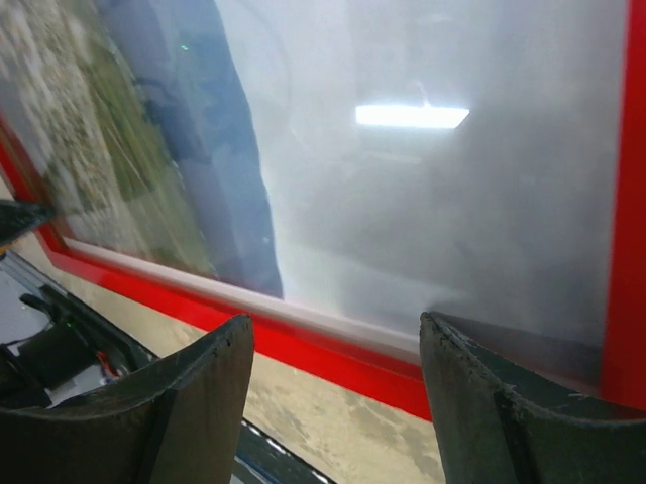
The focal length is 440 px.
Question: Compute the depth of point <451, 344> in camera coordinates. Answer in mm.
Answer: 107 millimeters

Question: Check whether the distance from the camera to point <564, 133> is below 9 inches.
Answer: yes

